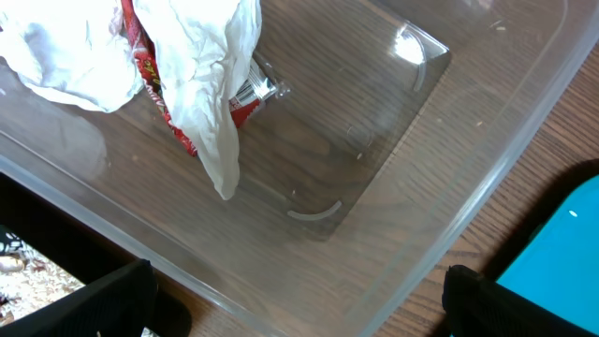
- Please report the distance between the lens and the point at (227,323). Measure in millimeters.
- 239 mm
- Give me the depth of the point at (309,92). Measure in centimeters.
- 21 cm
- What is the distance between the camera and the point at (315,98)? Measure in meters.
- 0.21 m
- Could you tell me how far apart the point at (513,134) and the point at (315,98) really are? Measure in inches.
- 5 in
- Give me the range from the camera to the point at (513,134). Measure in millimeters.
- 206 mm
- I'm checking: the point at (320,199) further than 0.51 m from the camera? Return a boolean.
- False
